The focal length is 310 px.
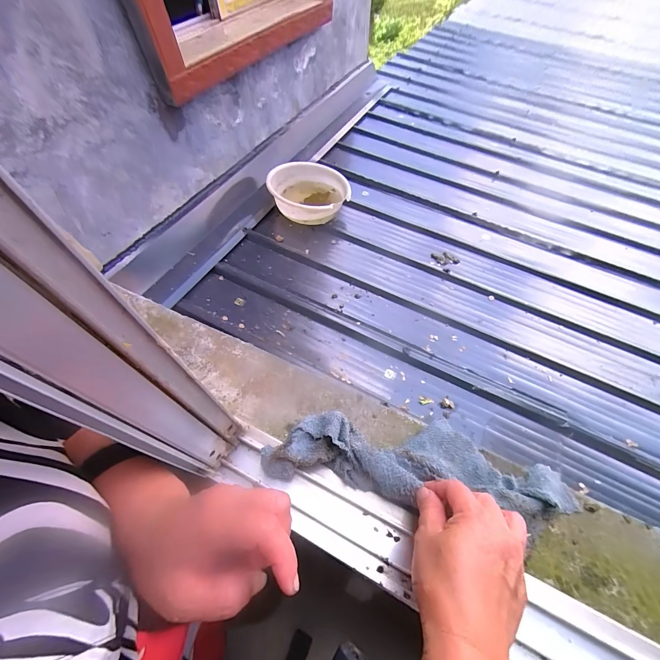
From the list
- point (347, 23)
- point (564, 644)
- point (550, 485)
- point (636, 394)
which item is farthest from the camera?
point (347, 23)

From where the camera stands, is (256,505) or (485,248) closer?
(256,505)

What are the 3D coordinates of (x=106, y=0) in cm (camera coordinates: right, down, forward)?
(-58.4, -86.2, 80.1)

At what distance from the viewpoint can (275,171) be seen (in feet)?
4.277

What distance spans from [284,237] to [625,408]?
1.344 meters

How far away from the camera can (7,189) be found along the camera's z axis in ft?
0.352

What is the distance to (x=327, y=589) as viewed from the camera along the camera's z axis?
437mm

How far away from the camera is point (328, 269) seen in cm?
123.5

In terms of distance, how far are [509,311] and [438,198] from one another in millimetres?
887

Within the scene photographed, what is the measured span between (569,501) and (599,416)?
86.9 centimetres

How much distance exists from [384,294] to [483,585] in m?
1.024

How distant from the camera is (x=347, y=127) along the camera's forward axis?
1766mm

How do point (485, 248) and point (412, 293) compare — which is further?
point (485, 248)

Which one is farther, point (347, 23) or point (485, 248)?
point (347, 23)

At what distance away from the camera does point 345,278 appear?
1202mm

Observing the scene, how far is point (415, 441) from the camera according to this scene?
354 millimetres

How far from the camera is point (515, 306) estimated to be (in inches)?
46.60

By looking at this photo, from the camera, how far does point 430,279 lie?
4.029ft

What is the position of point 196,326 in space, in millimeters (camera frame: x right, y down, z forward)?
(-206, -5, 472)

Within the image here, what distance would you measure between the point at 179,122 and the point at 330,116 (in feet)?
3.177

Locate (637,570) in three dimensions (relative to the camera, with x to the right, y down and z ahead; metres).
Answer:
(0.284, 0.222, 0.283)

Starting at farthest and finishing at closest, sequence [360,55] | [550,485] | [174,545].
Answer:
[360,55] > [550,485] > [174,545]

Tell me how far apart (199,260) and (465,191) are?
4.794ft
